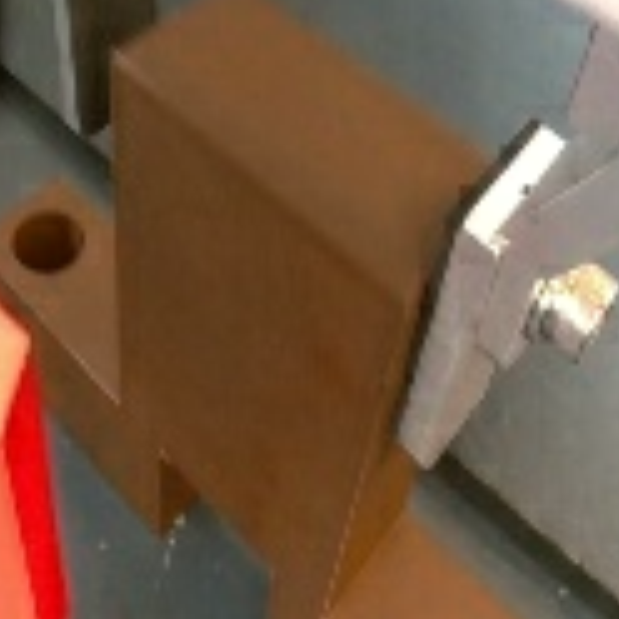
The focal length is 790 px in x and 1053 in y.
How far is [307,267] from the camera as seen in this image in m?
0.119

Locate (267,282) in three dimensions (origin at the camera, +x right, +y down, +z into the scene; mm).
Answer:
(-7, -3, 126)

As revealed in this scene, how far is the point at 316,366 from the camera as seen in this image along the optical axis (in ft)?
0.416

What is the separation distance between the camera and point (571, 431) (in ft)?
0.673

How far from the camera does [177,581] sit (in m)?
0.191

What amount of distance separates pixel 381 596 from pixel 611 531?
69mm

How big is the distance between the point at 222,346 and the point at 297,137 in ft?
0.110

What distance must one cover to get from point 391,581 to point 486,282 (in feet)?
0.224

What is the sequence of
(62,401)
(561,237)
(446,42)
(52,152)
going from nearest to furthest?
1. (561,237)
2. (62,401)
3. (446,42)
4. (52,152)

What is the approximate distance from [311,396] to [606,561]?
106 millimetres

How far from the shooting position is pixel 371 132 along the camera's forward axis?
0.420 feet

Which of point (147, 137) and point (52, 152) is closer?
point (147, 137)

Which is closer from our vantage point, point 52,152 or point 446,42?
point 446,42

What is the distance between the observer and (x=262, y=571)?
0.197 metres

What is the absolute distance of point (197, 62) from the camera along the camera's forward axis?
0.431ft

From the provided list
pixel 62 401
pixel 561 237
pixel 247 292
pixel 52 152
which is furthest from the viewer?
pixel 52 152

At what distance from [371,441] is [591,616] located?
0.362ft

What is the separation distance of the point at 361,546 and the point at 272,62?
70 millimetres

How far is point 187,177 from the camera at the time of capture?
129 mm

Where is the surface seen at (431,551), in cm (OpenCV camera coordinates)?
(2.6, 4.0, 17.2)

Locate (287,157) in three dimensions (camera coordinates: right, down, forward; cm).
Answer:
(-0.4, -1.7, 12.2)

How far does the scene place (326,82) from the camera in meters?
0.134

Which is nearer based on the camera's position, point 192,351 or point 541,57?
point 192,351
